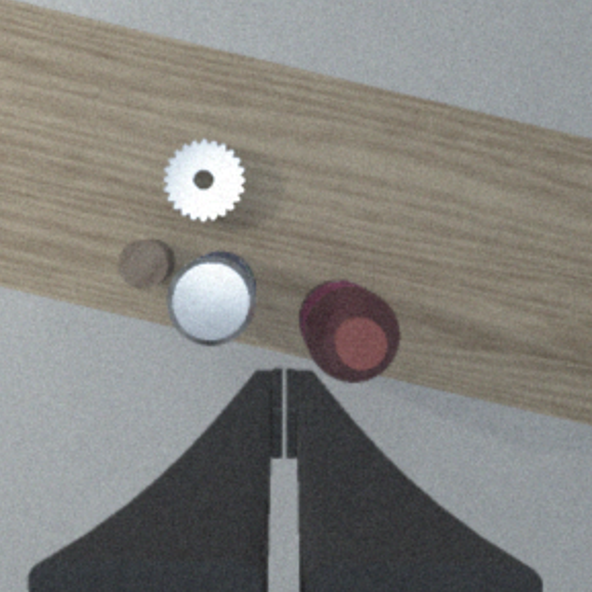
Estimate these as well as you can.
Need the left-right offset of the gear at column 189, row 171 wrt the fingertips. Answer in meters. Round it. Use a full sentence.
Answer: The sideways correction needed to align the end effector with the gear at column 189, row 171 is 0.07 meters to the left.
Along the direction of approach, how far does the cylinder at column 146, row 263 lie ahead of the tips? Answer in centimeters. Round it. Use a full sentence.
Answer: Measured along the approach axis, the fingertips are short of the cylinder at column 146, row 263 by 35 centimeters.
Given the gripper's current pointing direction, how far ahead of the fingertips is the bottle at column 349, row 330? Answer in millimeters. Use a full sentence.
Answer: To be level with the bottle at column 349, row 330, the gripper must still advance 265 millimeters.
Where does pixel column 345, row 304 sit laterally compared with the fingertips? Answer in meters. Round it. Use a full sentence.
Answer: I need to move sideways to line up with pixel column 345, row 304, and the move is 0.04 meters to the right.
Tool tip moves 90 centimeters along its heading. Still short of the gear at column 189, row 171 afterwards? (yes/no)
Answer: no
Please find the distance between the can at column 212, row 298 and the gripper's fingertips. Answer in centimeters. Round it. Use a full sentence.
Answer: The can at column 212, row 298 is located 28 centimeters from the end effector's fingertips.
